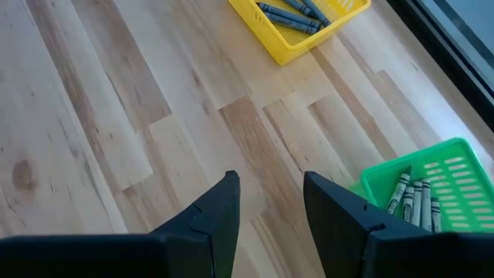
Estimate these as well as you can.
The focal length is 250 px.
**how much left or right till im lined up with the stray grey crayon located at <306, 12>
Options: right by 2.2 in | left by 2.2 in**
right by 2.2 in

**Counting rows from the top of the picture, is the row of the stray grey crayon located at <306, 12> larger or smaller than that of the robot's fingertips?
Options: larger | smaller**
smaller

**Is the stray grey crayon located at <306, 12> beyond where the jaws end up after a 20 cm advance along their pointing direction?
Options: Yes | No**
Yes

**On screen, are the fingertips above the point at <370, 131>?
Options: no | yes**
no

